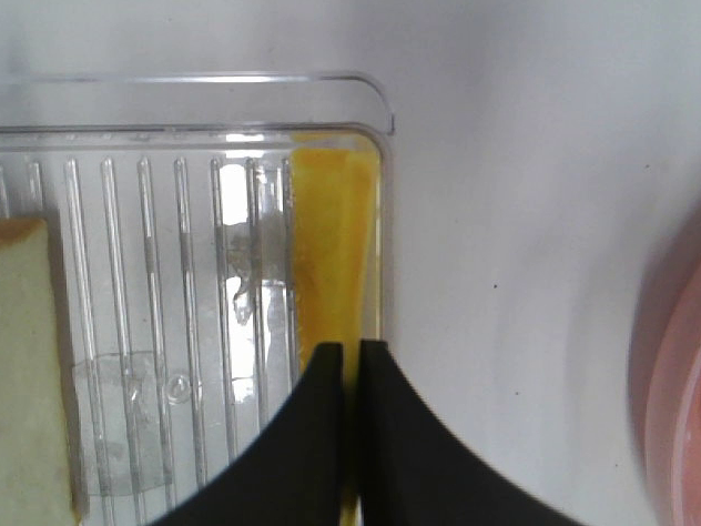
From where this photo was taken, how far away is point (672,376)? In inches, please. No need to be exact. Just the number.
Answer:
7
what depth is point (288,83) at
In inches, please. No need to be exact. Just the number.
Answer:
7
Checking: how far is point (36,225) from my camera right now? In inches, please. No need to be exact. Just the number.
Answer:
6
